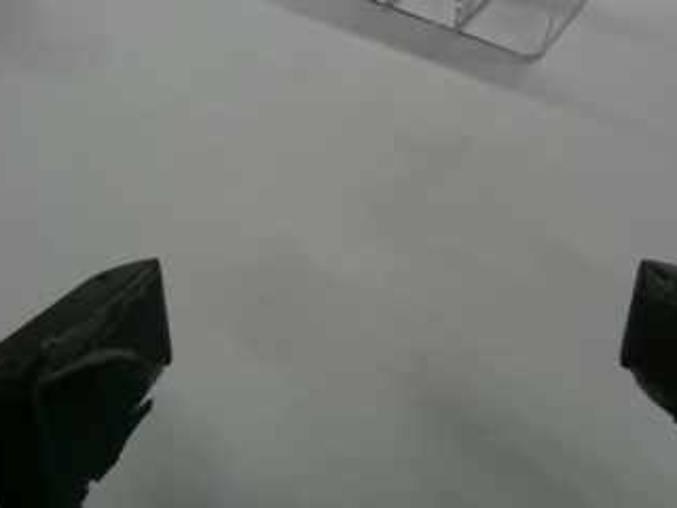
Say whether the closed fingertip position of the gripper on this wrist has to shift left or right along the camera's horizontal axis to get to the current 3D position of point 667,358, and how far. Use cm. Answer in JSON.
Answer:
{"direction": "right", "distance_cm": 4.5}

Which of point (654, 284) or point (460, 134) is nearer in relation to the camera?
point (654, 284)

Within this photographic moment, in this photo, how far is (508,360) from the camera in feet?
0.499

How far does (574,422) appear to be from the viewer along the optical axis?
0.141m

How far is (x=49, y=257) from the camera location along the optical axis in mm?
198

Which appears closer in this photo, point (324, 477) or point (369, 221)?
point (324, 477)

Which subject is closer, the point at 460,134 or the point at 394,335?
the point at 394,335

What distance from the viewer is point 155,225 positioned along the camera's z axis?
0.199 metres

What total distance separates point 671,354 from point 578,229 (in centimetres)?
10.4

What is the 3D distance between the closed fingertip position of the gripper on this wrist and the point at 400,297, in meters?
0.058

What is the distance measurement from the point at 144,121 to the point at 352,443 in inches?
7.14

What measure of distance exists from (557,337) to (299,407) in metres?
0.090

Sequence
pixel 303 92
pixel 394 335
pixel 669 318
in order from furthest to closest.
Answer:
pixel 303 92, pixel 394 335, pixel 669 318

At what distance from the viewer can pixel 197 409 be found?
0.522 ft

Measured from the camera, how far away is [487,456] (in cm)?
14.0

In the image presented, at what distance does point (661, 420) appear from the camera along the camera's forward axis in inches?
5.41

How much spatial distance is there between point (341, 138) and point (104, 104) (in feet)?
0.422

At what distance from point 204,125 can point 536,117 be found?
153mm

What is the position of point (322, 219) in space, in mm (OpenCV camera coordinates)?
(-6, -14, 189)

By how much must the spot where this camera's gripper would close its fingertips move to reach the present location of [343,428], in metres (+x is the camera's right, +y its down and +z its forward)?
(-0.010, 0.050, 0.038)

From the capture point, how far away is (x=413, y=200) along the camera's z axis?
0.187 m

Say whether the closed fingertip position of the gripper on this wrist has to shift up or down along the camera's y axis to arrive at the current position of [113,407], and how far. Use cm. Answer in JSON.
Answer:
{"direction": "down", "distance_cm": 1.7}

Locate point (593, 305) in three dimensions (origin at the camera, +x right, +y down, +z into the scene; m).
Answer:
(0.089, 0.018, 0.157)

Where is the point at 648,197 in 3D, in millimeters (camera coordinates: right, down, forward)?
(120, -22, 173)

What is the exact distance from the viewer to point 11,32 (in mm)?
282

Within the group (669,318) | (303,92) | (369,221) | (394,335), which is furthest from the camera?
(303,92)
